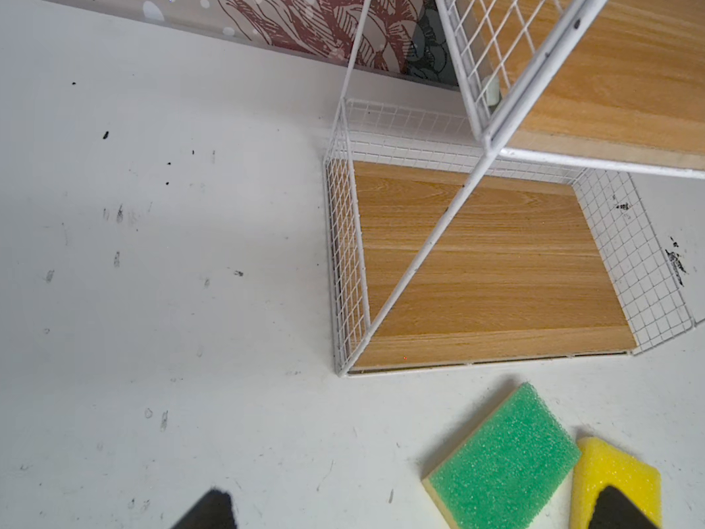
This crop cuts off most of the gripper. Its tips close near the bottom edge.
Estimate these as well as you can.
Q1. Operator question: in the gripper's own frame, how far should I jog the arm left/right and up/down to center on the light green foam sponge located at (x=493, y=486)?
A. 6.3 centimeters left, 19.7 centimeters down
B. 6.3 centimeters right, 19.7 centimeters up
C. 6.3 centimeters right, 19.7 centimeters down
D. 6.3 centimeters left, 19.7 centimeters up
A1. C

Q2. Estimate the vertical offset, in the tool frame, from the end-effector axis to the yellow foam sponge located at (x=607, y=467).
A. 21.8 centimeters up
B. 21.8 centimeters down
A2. B

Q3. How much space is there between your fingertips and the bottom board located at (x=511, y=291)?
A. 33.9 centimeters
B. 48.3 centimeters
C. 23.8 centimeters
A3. A

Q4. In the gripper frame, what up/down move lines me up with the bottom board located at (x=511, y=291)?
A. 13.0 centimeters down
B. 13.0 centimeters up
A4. A

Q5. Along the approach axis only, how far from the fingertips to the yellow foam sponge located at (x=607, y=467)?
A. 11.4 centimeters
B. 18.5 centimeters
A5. B

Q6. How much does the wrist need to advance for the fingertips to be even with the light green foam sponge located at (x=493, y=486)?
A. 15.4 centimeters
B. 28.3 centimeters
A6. A

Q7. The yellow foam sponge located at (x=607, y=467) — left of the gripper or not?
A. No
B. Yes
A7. A

